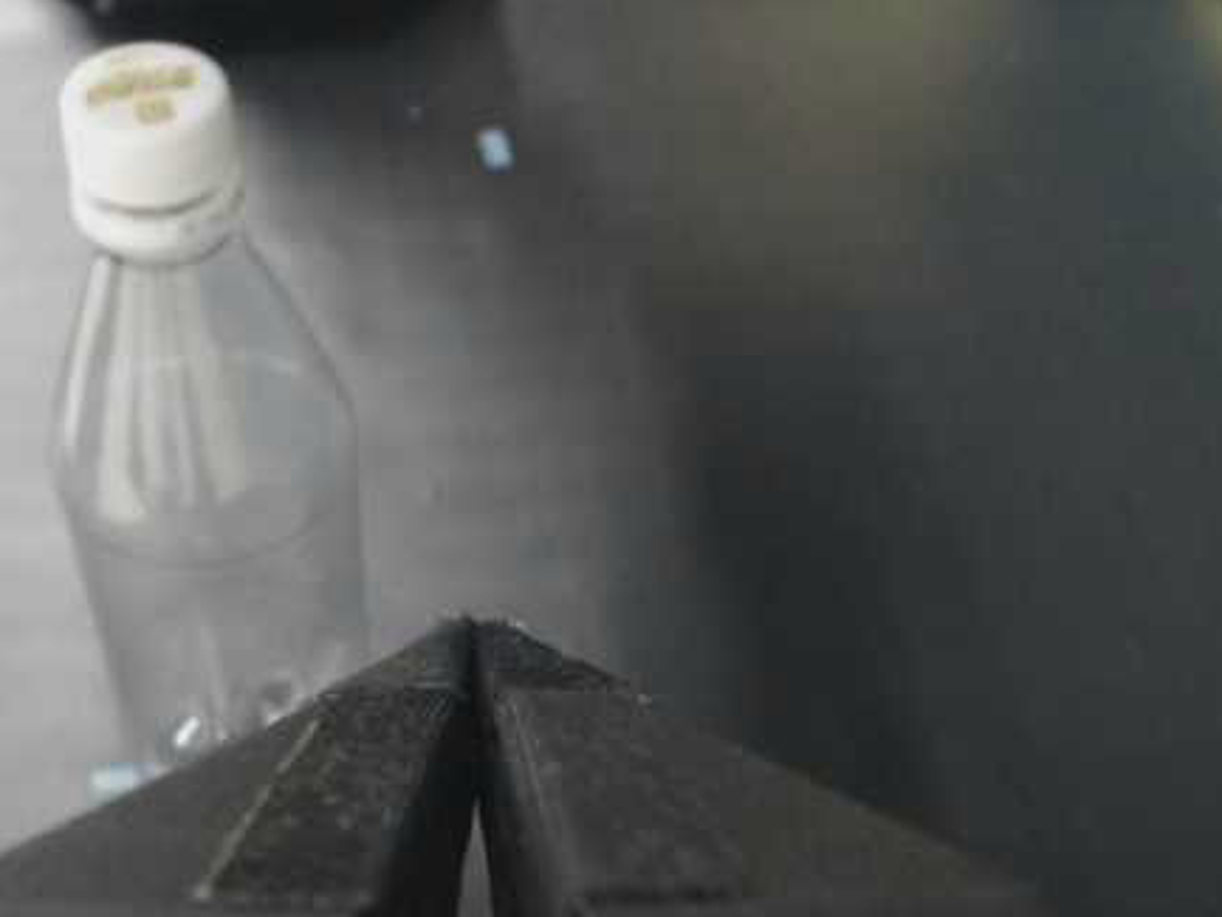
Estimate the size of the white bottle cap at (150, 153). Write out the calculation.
Physical span ≈ 4.2 cm
Edge pixels: (137, 43), (164, 259)
Span in the image = √((164 − 137)² + (259 − 43)²) = 218 px
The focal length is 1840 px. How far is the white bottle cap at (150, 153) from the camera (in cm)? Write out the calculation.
Distance from the camera = focal length × physical span ÷ span in the image = 1840 × 4.2 ÷ 218 = 35.4 cm
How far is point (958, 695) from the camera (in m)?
0.49
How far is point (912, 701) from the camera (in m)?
0.49
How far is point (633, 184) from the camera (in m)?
0.64
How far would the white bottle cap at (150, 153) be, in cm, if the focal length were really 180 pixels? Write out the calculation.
Distance from the camera = focal length × physical span ÷ span in the image = 180 × 4.2 ÷ 218 = 3.5 cm
